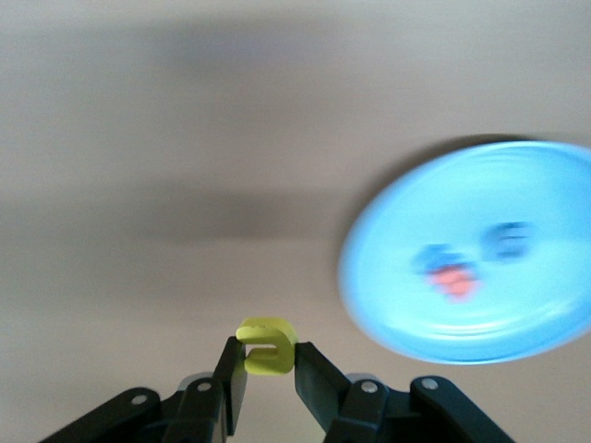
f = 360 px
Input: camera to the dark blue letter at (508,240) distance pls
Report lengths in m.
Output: Around 0.259 m.
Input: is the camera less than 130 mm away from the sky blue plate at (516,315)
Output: No
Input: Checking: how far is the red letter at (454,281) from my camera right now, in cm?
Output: Looks like 27.4 cm.
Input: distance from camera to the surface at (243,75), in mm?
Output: The surface at (243,75) sits about 221 mm away.
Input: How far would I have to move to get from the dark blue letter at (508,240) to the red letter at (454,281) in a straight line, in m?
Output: My estimate is 0.049 m.
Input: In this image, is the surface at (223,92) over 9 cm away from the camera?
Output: Yes
